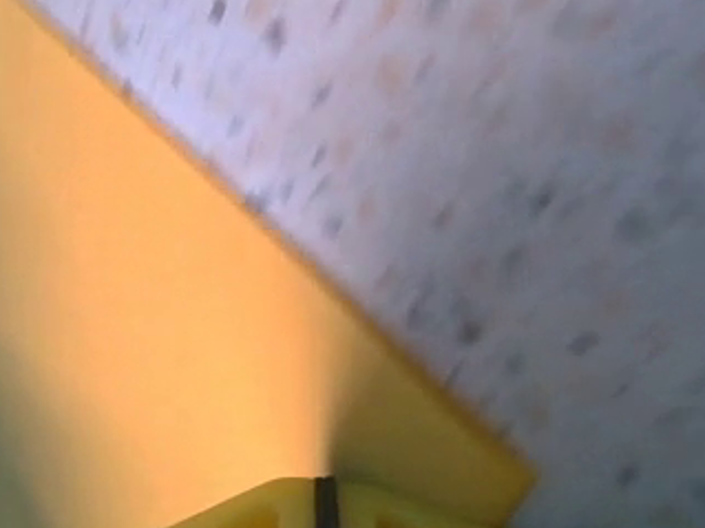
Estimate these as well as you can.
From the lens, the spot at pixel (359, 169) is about 7.8 centimeters away.
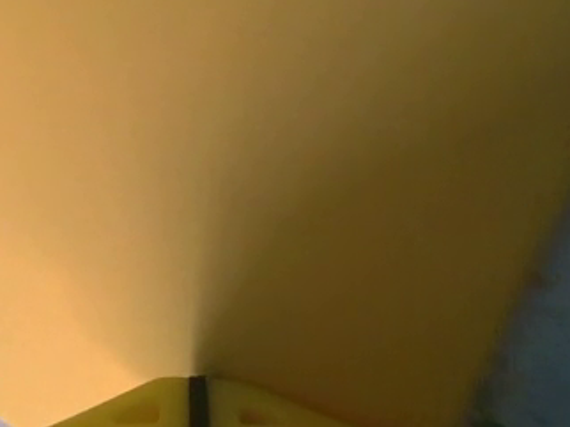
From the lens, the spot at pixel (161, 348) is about 9.7 centimeters away.
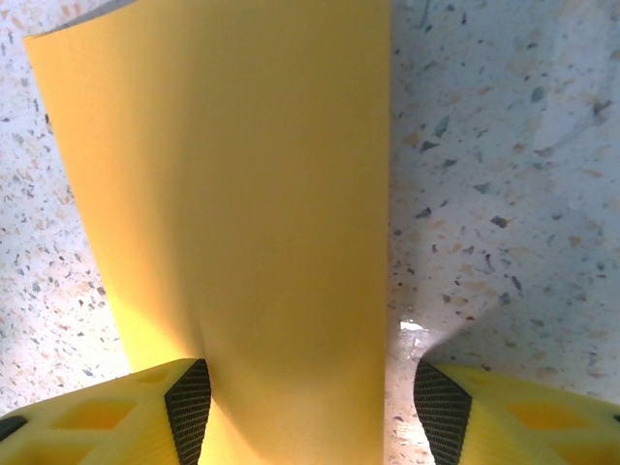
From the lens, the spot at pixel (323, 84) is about 7.1 centimeters away.
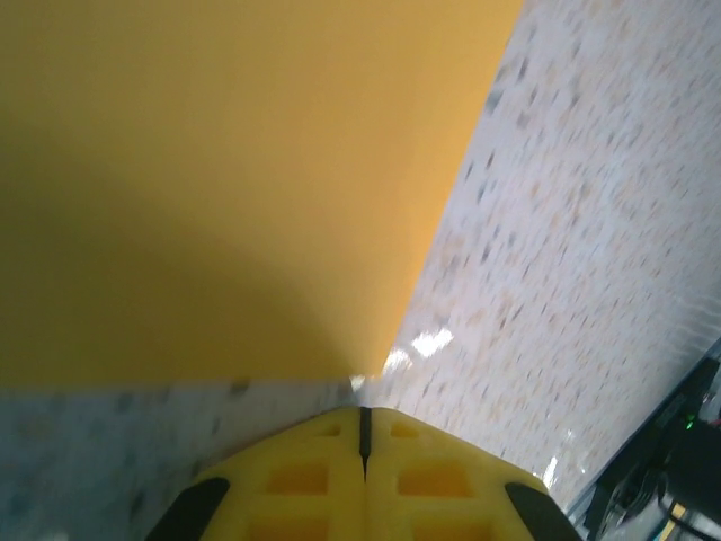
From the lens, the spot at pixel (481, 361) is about 12.1 centimeters away.
